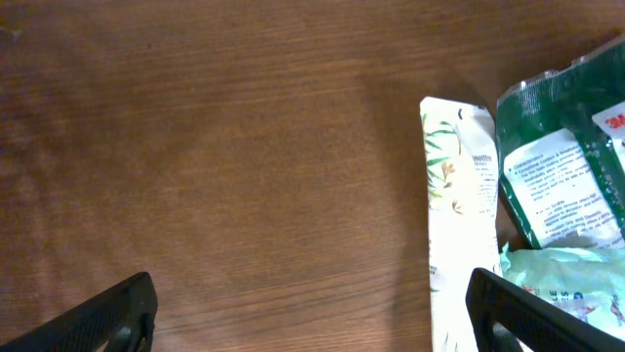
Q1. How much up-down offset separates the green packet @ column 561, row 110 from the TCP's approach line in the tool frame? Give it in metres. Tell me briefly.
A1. Roughly 0.016 meters up.

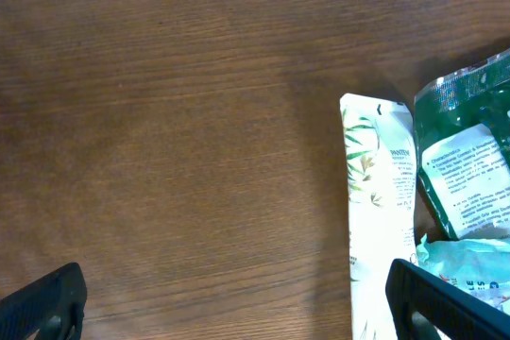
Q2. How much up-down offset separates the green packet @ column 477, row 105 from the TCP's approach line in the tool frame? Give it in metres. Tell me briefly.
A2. Roughly 0.017 meters up.

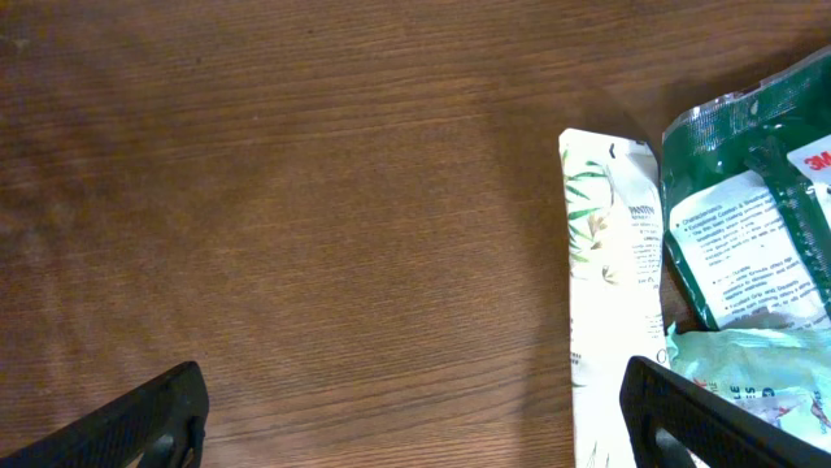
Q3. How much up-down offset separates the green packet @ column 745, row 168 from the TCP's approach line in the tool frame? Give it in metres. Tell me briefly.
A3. Roughly 0.006 meters up.

